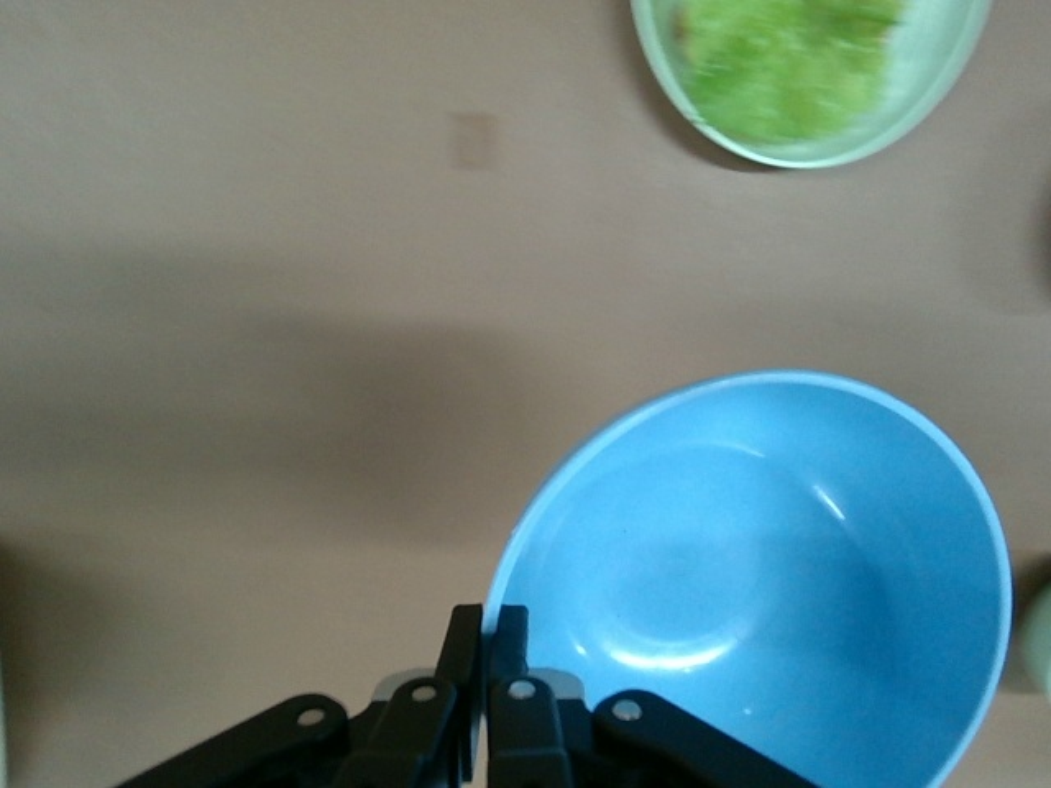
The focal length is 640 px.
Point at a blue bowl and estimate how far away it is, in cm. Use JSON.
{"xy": [772, 550], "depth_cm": 18.5}
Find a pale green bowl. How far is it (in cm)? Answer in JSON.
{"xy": [936, 36], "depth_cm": 35.5}
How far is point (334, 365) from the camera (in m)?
0.376
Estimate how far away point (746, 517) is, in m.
0.183
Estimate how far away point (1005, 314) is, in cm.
42.5
